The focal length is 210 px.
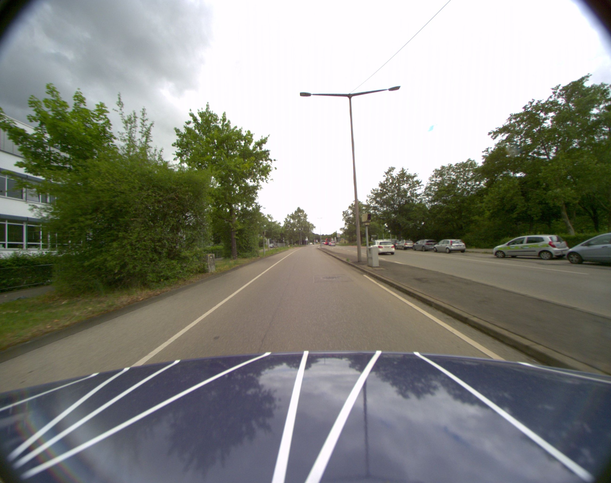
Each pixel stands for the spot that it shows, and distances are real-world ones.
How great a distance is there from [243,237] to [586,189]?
35.2 meters

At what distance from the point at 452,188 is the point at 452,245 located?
19.6 metres

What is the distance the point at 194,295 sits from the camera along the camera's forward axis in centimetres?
733

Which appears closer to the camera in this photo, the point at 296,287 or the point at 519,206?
the point at 296,287

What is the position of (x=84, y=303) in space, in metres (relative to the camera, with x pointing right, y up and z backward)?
(-6.26, -1.68, -6.06)

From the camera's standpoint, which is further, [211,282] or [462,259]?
[462,259]

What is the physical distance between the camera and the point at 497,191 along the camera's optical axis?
2688 centimetres

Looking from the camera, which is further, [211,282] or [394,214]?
[394,214]

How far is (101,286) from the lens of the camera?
257 inches

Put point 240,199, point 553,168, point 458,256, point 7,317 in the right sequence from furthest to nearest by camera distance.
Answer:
point 553,168 > point 458,256 > point 240,199 > point 7,317

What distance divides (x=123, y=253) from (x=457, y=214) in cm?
4029

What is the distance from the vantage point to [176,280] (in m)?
7.71

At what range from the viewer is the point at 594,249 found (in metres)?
10.3

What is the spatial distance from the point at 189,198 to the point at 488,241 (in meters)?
38.6

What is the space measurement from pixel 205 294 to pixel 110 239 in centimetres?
307

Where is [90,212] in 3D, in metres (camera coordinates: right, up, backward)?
(-5.56, 0.80, -5.53)

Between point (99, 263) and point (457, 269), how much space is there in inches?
603

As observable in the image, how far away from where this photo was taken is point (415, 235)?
49625 mm

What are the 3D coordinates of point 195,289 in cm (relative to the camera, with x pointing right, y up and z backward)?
(-429, -174, -825)

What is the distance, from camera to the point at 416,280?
8.47 metres

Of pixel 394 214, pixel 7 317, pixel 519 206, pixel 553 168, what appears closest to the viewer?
pixel 7 317

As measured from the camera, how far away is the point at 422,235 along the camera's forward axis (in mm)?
47030

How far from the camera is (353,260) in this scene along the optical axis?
1747cm
